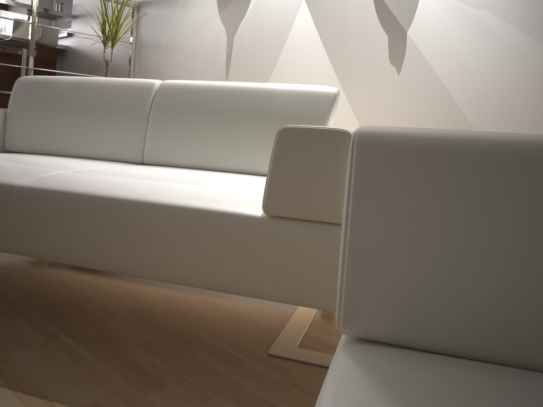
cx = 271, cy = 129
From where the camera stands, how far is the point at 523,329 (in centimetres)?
39

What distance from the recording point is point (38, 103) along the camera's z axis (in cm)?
199

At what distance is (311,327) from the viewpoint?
134cm

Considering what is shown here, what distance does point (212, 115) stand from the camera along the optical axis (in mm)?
1751

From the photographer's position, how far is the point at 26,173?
1.34 metres

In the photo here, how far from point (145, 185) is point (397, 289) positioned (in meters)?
0.94

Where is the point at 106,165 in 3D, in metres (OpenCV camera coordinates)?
(-0.59, 0.13, 1.65)

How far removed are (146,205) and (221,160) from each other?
1.99 feet

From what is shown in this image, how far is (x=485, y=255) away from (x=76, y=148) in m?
1.79

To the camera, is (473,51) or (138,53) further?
(138,53)

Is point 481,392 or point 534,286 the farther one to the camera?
point 534,286

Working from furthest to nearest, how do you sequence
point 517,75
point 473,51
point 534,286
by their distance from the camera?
point 473,51 > point 517,75 > point 534,286

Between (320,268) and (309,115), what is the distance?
75 cm

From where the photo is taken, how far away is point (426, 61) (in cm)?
207

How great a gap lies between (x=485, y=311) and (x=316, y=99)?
1.30 metres

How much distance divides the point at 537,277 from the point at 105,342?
110 centimetres

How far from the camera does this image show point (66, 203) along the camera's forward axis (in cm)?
118

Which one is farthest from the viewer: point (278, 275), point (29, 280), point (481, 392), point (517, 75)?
point (517, 75)

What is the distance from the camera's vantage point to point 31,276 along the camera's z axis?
1610 millimetres

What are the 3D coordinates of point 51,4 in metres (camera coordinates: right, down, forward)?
(-2.44, -1.38, 5.14)

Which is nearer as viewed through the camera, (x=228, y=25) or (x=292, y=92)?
(x=292, y=92)

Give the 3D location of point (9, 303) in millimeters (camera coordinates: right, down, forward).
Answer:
(-776, 517, 1377)

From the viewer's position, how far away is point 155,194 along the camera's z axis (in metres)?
1.15
